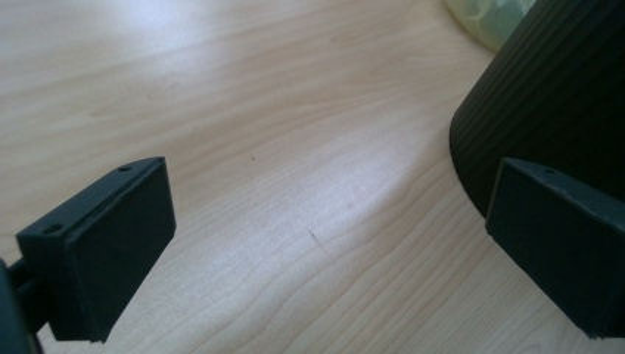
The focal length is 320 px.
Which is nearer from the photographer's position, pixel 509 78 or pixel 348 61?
pixel 509 78

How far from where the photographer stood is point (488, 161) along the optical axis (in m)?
0.227

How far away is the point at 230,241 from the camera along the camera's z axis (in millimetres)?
198

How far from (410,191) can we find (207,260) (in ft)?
0.496

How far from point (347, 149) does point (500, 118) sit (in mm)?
108

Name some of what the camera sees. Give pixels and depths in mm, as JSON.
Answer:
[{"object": "bin wall", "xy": [544, 95], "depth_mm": 184}]

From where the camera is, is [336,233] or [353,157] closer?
[336,233]

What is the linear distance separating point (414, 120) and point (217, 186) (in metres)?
0.177

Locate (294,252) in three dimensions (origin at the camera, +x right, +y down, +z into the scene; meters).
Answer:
(-0.012, 0.048, 0.201)

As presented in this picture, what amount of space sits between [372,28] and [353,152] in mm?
170

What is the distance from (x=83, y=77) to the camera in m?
0.240

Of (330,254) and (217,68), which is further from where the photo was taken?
(217,68)

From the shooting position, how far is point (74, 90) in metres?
0.233

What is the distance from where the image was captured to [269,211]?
21.2 cm

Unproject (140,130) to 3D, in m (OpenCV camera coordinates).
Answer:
(-0.122, -0.033, 0.226)

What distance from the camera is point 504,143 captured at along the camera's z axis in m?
0.213

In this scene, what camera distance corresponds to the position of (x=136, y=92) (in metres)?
0.242

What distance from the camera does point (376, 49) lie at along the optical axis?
1.065 feet
